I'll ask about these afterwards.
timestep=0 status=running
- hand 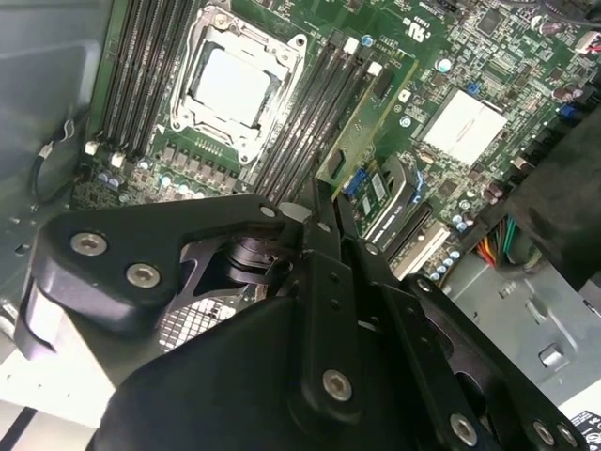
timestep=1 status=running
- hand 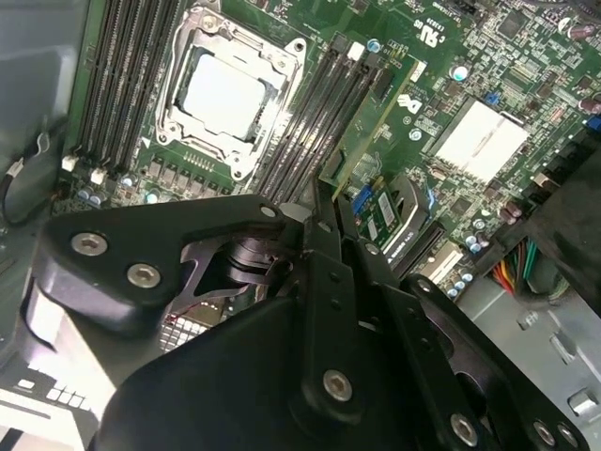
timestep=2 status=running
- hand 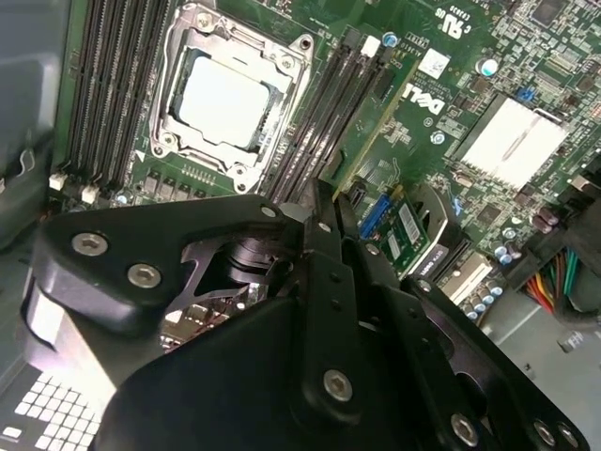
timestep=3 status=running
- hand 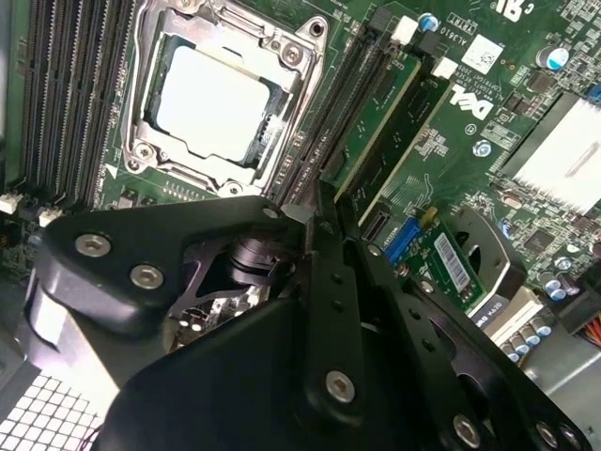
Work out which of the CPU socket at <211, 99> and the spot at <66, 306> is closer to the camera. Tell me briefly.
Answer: The spot at <66, 306> is nearer the lens.
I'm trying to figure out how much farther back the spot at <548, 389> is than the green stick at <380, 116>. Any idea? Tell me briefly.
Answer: Approximately 6.7 cm.
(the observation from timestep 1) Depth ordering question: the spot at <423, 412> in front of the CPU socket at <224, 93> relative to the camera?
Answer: yes
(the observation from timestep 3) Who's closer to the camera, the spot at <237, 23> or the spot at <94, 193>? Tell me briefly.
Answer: The spot at <237, 23> is in front.
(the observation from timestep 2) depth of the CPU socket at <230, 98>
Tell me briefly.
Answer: Roughly 20.7 cm from the viewpoint.
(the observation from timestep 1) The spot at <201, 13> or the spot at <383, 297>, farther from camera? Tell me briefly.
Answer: Farther: the spot at <201, 13>
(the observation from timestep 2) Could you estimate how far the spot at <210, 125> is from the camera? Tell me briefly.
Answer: That's 21.6 cm.
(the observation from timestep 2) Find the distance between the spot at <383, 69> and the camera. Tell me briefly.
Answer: I'd say 19.9 cm.
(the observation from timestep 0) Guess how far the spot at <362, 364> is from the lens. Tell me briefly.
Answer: Somewhere near 7.1 cm.
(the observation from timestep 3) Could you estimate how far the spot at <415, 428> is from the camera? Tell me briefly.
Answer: Around 6.7 cm.
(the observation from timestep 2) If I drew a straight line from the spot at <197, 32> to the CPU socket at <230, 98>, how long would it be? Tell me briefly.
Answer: About 3.6 cm apart.
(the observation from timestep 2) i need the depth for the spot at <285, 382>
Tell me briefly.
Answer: Its depth is about 6.7 cm.
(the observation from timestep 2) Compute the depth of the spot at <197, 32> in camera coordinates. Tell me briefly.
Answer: 19.1 cm or so.
